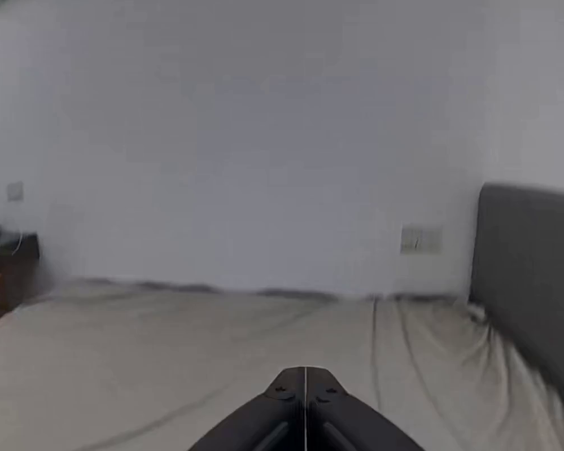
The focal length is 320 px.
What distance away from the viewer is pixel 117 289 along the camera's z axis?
1376mm

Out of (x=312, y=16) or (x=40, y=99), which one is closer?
(x=312, y=16)

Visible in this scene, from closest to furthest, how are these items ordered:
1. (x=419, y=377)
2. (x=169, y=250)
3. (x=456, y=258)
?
(x=419, y=377), (x=456, y=258), (x=169, y=250)

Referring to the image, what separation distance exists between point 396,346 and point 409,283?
457 mm

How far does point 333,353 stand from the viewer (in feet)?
2.970

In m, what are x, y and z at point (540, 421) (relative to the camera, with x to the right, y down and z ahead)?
(0.594, 0.454, 0.486)

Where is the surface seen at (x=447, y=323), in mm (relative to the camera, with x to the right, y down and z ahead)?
(602, 357, 1034)

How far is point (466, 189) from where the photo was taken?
47.44 inches

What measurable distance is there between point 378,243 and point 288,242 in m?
0.377

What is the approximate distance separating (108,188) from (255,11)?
104.2 cm

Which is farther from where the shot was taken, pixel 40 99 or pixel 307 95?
pixel 40 99

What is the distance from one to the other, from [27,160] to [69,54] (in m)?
0.624

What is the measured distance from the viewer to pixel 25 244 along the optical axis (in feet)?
4.614

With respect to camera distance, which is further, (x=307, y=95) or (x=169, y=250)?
(x=169, y=250)

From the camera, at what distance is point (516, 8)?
31.90 inches

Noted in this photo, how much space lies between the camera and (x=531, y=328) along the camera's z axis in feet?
2.409

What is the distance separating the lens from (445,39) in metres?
1.096

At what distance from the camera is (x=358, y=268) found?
1.326 metres

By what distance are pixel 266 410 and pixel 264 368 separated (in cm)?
83.2

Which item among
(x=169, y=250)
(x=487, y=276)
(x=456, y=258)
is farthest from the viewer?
(x=169, y=250)

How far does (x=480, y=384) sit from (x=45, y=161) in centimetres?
210.7

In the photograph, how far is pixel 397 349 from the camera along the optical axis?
0.902 m

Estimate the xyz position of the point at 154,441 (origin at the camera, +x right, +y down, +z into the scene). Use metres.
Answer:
(-0.277, 0.448, 0.543)
